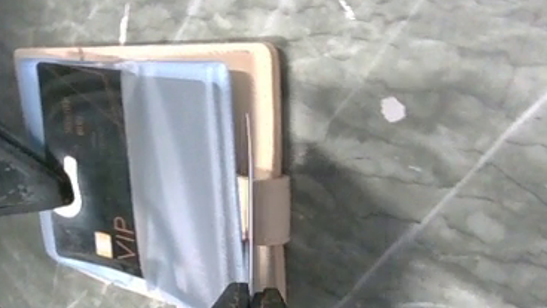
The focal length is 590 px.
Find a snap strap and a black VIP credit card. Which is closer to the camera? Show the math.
Snap strap: at (271, 209), depth ≈ 18.6 cm
Black VIP credit card: at (92, 100), depth ≈ 23.0 cm
Comparison: 18.6 < 23.0
Closer: snap strap
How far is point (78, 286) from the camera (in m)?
0.30
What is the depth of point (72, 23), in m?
0.24
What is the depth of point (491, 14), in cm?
13.6
